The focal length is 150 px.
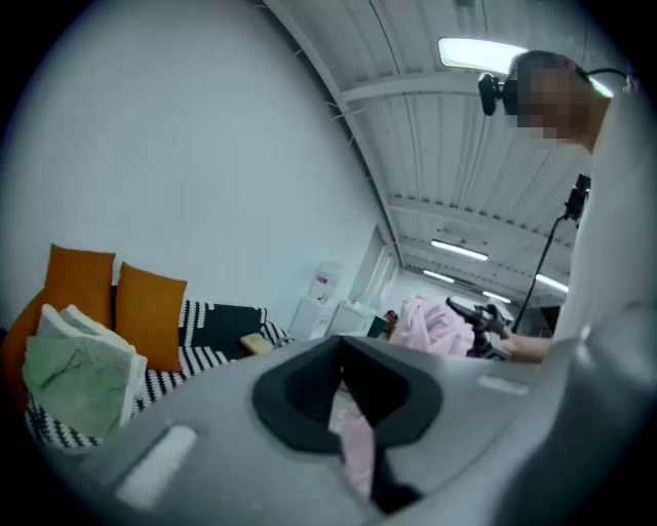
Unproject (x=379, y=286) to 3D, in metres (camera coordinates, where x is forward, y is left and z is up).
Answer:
(5.085, -1.536, -0.837)

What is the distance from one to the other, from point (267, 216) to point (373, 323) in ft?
10.62

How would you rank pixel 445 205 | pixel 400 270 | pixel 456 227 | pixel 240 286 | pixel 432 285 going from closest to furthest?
pixel 240 286 < pixel 445 205 < pixel 456 227 < pixel 432 285 < pixel 400 270

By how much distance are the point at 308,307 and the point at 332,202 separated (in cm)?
130.1

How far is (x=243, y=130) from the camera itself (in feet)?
2.68

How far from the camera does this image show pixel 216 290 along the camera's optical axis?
3.321 feet

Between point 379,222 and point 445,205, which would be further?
point 379,222

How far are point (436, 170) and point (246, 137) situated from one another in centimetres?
227.7

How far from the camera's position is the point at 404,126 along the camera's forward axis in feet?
4.49

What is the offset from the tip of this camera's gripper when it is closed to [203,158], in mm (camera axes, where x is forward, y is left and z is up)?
(589, 828, 702)

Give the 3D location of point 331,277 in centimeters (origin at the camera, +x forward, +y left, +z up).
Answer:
(179.6, 3.2, -19.3)

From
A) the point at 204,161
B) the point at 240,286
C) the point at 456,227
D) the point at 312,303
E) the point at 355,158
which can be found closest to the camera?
the point at 204,161

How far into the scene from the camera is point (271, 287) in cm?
145.4

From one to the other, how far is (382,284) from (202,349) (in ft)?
17.14

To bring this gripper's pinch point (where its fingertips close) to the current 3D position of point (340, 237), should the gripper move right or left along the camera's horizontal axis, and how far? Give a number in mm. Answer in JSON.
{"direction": "right", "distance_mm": 86}

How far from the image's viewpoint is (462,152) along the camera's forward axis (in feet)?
4.22

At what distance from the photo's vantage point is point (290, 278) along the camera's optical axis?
1630mm

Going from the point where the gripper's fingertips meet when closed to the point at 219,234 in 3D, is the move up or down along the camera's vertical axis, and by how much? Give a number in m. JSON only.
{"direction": "up", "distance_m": 0.244}

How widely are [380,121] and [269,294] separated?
2322mm

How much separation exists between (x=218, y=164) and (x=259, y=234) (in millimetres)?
614

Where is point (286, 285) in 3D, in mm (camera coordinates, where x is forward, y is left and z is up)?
(1617, 504, -256)

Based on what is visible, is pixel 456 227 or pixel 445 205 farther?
pixel 456 227

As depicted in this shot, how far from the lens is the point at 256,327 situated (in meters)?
1.27

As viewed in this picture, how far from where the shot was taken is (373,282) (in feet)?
15.14

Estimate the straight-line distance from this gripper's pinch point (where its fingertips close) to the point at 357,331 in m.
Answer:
2.81

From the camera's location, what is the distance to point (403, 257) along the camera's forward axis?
5951mm
